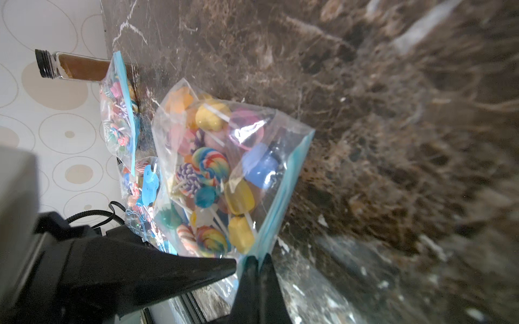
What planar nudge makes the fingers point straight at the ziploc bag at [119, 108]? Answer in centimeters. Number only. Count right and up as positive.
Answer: [-21.6, +3.0]
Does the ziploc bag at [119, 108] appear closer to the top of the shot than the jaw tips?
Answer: yes
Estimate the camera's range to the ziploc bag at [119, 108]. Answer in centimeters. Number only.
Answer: 27.9
